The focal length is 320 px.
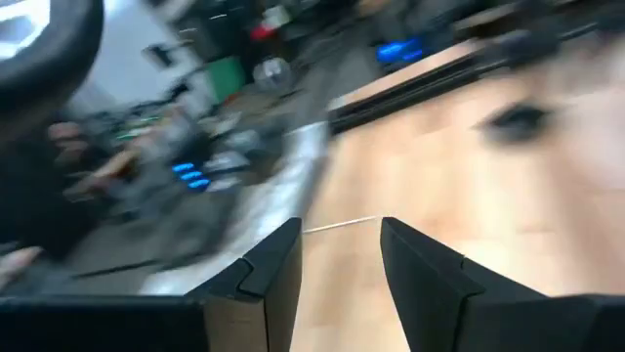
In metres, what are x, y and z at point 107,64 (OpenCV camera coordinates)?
(-2.273, -1.267, 3.446)

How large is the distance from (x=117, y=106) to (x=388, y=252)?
4092 millimetres

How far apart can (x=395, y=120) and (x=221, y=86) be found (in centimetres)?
406.8

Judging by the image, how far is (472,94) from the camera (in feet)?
1.670

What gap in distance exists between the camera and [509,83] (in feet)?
1.546

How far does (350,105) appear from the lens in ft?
2.364

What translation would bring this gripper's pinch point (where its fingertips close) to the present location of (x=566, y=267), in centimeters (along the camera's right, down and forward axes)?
(19.6, 5.3, 14.6)

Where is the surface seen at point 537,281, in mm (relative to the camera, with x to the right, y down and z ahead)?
(186, 85, 261)

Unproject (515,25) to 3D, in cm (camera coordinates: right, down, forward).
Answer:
(30.1, -23.0, 47.0)

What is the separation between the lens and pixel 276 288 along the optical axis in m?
0.067

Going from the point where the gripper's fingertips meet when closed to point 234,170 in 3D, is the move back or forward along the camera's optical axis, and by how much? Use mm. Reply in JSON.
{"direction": "forward", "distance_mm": 219}

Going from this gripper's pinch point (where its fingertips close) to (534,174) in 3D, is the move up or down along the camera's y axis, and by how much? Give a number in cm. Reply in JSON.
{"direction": "up", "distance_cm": 2.4}

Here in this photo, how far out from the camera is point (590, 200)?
11.14 inches

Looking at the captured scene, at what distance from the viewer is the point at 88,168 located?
3.199m

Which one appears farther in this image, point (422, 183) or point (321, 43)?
point (321, 43)

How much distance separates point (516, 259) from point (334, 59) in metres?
4.017

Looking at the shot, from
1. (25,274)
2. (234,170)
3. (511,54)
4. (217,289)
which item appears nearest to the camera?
(217,289)

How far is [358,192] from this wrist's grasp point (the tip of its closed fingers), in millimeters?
387

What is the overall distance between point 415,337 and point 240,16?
4495 mm

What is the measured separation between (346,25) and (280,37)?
86.9 centimetres

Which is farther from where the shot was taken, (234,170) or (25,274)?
(25,274)

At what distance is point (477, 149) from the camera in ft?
1.354

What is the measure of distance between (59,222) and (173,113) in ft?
5.191

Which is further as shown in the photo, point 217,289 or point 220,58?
point 220,58

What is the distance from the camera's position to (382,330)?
0.306m

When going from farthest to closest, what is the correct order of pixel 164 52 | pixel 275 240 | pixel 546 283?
pixel 164 52 → pixel 546 283 → pixel 275 240

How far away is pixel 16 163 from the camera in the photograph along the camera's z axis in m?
2.946
